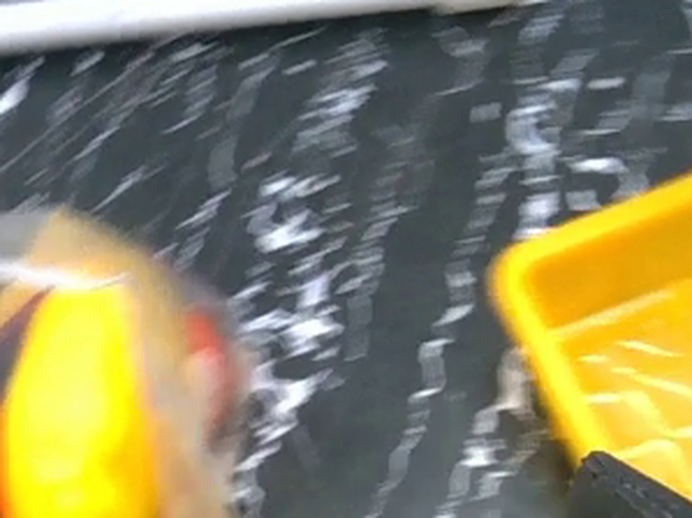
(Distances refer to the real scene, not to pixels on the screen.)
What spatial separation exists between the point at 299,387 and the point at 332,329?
0.03 m

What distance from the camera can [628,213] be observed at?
397 mm

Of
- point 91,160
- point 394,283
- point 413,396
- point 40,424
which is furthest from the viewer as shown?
point 91,160

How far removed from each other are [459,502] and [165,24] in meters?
0.30

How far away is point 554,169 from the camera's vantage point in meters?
0.48

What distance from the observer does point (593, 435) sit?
355 millimetres

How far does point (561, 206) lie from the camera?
47.4cm

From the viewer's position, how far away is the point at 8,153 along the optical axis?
0.54 m

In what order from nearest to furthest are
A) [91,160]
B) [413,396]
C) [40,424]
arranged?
1. [40,424]
2. [413,396]
3. [91,160]

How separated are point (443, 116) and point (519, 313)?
15.8 cm

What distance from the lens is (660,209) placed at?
39.7cm

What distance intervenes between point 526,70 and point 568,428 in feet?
0.72

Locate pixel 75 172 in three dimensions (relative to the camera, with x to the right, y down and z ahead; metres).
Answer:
(-0.144, -0.045, 0.528)

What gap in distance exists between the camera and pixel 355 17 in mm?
550

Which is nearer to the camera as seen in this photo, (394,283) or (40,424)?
(40,424)

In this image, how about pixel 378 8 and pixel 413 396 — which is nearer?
pixel 413 396

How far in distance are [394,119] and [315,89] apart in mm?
47

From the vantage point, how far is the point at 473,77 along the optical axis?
51.8 centimetres

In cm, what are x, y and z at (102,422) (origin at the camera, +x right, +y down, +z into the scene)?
(-7.7, 5.1, 31.0)

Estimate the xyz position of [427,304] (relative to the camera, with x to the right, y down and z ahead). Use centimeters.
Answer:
(3.6, 2.1, 45.9)

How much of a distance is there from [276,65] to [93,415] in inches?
11.00

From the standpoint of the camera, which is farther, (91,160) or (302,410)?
(91,160)

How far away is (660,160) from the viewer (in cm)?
47.8
